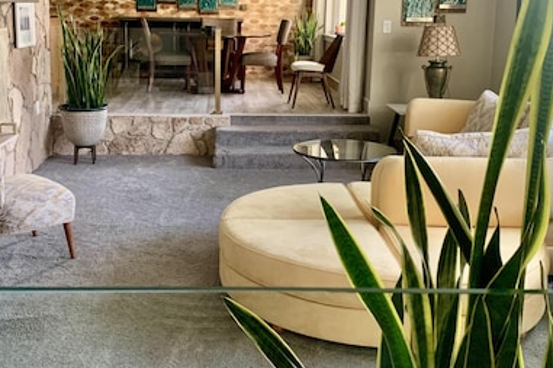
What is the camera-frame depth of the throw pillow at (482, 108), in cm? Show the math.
Edges: (489, 89), (471, 132)
Actual span across the line of sight: about 30.9 cm
Span in pixels = sqrt((489 - 471)^2 + (132 - 89)^2) = 47 px
Focal length: about 650 px
Depth = focal length * actual span / span in pixels = 650 * 30.9 / 47 = 427.3 cm
